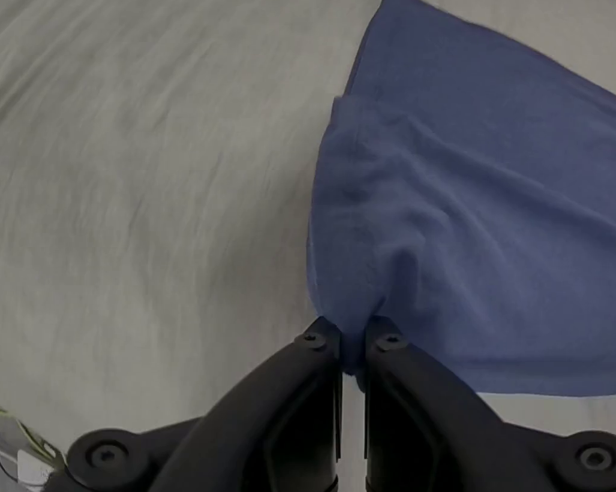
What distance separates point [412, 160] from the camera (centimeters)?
It's roughly 19.5 centimeters from the lens.
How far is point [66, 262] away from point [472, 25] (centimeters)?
About 38.9 centimeters apart.
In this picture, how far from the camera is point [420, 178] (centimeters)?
19.1 centimeters, roughly.
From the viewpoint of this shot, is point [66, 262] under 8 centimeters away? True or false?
False.
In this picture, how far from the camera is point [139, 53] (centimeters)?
It's about 21.5 centimeters away.
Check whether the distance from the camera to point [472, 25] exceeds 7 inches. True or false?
True.
